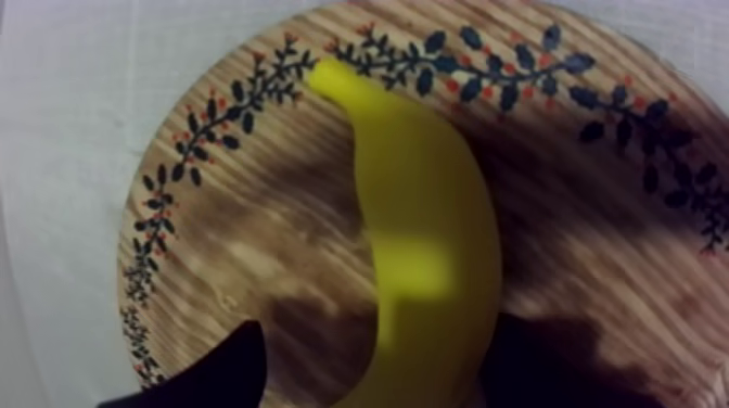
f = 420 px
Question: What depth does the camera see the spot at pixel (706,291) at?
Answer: Somewhere near 11.1 centimetres.

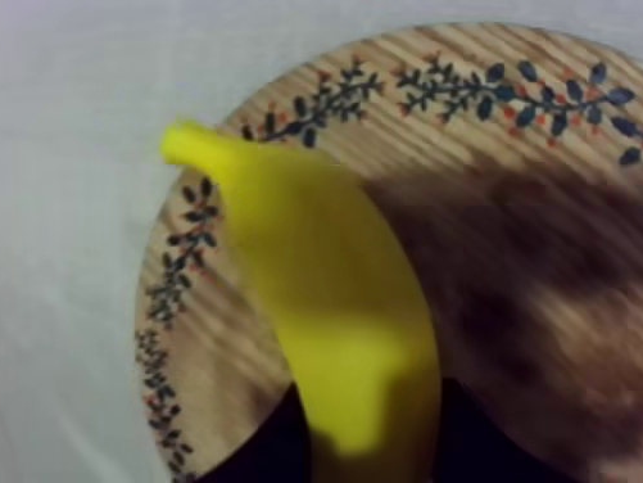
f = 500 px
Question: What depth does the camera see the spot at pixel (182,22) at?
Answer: Somewhere near 23.3 centimetres.

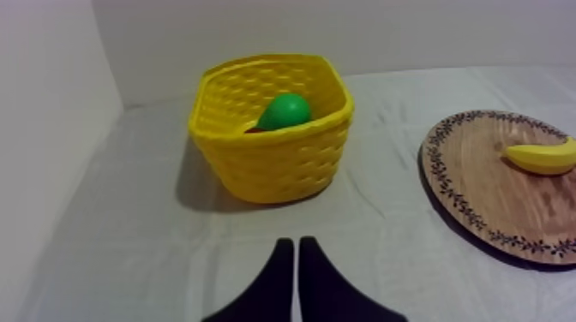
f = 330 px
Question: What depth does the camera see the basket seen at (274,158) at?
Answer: Somewhere near 32.6 centimetres.

